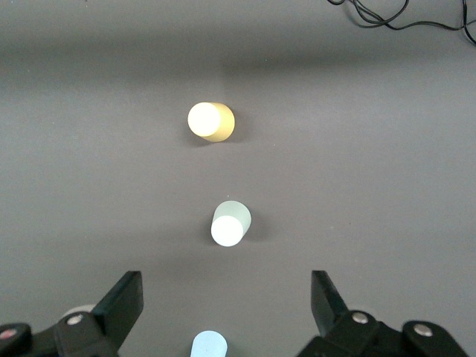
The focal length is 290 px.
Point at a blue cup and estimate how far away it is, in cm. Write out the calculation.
Location: (209, 346)
Edges: (192, 343), (227, 343)
Apparent size = 227 − 192 = 35 px
Actual size ≈ 7.4 cm
Depth = focal length × actual size ÷ apparent size = 290 × 7.4 ÷ 35 = 61.3 cm
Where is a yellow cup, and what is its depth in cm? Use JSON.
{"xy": [210, 121], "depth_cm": 48.0}
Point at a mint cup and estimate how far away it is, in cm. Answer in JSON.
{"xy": [229, 224], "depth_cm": 49.6}
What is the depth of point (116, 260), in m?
0.612
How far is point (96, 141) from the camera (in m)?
0.584
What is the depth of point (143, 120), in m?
0.575
